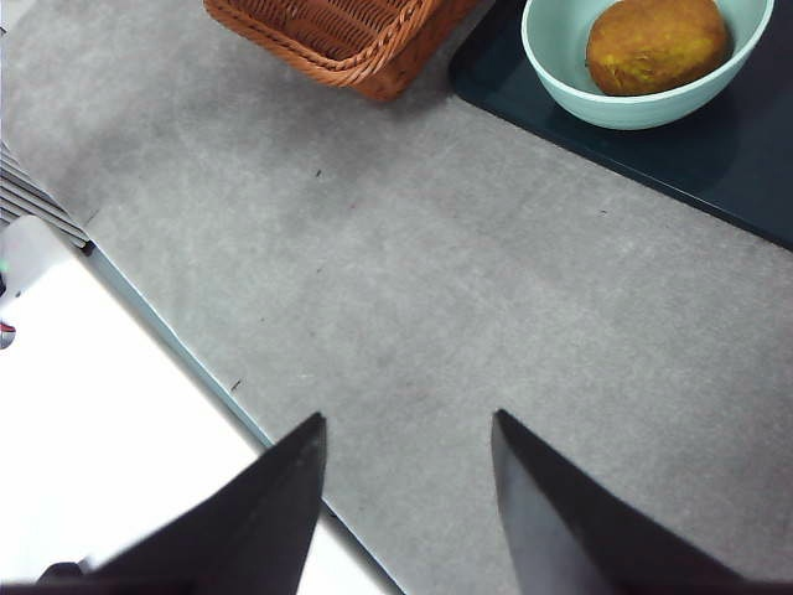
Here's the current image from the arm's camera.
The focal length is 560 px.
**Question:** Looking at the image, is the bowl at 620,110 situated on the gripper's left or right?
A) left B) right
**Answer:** B

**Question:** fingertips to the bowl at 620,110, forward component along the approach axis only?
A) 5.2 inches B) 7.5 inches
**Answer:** B

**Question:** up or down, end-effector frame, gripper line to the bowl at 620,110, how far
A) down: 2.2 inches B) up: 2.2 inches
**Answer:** B

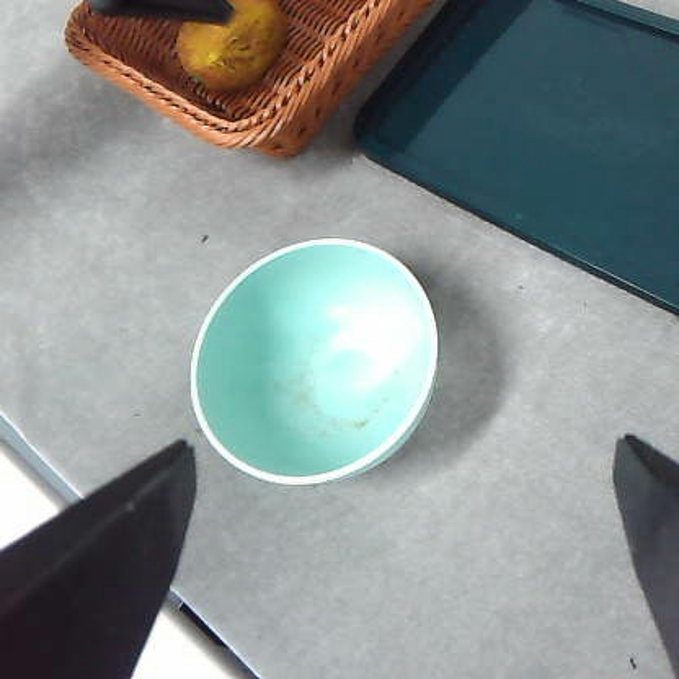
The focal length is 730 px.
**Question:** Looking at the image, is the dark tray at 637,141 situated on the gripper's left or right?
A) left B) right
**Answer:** B

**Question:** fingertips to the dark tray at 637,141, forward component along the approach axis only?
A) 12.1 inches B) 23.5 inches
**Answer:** A

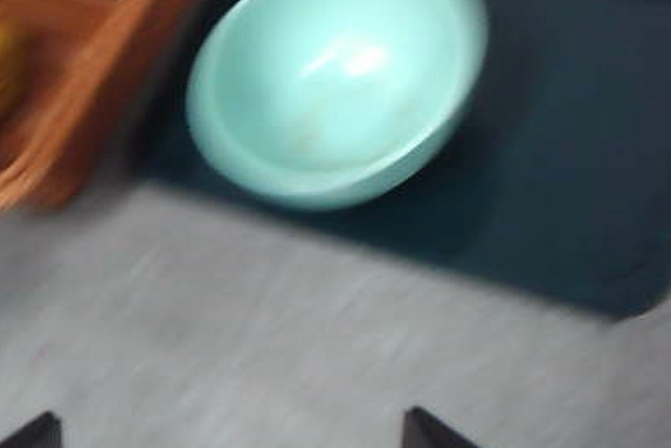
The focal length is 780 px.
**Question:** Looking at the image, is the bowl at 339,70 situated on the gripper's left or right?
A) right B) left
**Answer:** A

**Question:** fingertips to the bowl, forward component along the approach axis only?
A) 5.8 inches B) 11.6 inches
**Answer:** B

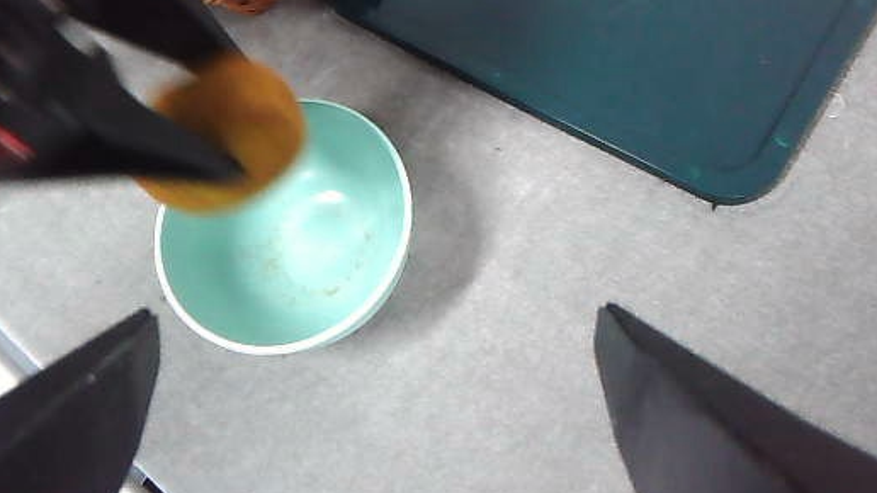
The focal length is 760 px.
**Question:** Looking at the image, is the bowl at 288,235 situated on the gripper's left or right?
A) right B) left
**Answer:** B

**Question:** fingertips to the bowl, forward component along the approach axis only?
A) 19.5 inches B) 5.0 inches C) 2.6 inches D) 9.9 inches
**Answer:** D

